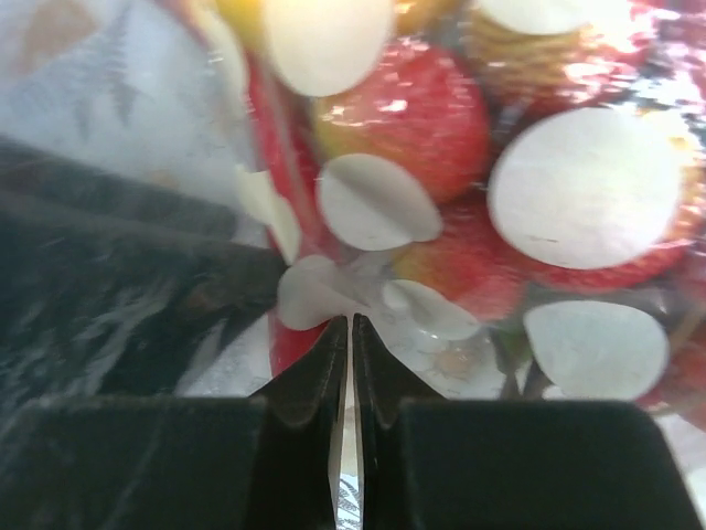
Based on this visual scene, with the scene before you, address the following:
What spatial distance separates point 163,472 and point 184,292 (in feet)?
0.282

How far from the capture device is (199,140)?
16.2 cm

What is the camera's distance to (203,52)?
150mm

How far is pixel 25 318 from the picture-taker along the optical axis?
86 mm

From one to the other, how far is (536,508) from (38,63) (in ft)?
0.681

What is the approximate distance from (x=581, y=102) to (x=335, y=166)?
0.053 m

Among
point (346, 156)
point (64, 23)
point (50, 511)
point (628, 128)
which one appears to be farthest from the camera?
point (64, 23)

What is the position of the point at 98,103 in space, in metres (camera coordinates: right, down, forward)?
(-0.097, -0.063, 0.163)

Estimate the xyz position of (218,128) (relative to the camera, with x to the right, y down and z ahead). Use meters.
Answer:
(-0.050, -0.052, 0.159)

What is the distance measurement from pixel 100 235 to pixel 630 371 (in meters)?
0.129

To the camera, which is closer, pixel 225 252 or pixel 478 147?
pixel 478 147

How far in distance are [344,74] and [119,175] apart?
0.399ft

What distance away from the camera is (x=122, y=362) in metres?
0.103

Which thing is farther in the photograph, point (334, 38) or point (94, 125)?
point (94, 125)

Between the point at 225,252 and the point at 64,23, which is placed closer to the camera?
the point at 225,252

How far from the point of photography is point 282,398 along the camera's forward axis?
0.079m

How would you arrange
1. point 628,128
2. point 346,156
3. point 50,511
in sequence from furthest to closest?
point 346,156
point 628,128
point 50,511

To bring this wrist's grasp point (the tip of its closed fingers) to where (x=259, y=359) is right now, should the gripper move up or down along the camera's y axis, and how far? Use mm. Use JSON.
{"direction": "down", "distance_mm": 21}

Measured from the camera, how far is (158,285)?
0.346 ft

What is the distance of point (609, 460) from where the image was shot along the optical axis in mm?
31

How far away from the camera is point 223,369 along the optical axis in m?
0.200

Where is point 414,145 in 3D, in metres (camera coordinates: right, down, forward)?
(0.013, -0.027, 0.093)

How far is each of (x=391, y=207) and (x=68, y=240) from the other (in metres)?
0.070

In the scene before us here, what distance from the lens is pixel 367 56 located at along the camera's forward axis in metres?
0.090

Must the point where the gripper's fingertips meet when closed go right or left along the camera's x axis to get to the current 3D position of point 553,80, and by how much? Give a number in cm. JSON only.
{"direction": "right", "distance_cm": 4.0}

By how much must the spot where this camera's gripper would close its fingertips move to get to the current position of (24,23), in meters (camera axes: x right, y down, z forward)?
(-0.118, -0.108, 0.007)

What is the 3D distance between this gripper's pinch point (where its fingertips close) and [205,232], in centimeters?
6.5
